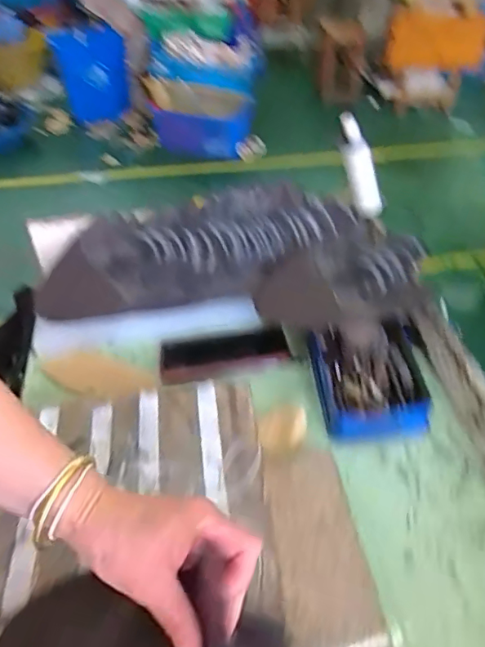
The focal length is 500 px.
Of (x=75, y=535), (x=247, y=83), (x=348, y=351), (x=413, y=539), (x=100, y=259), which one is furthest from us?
(x=247, y=83)

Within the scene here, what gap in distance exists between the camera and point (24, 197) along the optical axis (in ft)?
8.325

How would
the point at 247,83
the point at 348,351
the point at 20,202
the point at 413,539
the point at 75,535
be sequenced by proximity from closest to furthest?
the point at 75,535
the point at 413,539
the point at 348,351
the point at 247,83
the point at 20,202

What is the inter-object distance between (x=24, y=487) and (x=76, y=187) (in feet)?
7.734

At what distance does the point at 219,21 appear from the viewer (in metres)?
2.482

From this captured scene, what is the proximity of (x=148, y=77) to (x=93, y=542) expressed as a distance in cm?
240.8

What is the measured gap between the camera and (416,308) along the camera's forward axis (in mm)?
644

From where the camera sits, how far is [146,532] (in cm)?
34.5

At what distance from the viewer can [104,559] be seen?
34.5cm

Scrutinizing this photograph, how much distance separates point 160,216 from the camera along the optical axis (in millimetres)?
804

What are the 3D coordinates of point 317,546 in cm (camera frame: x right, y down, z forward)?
(7.4, 20.9, 50.5)

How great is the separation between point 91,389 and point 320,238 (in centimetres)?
39.6

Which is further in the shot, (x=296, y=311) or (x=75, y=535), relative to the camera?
(x=296, y=311)

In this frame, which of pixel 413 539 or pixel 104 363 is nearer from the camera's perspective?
pixel 413 539

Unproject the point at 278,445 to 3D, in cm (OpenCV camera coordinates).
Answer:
(4.4, 13.5, 59.1)

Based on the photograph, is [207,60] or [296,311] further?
[207,60]

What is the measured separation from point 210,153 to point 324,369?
2311mm

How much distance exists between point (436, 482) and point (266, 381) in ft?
0.745

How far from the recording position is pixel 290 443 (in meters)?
0.588

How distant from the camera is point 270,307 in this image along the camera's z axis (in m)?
0.702

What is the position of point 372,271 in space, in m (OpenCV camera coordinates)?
(0.191, -0.077, 0.706)

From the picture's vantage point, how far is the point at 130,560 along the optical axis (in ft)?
1.123

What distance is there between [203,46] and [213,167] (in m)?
0.584
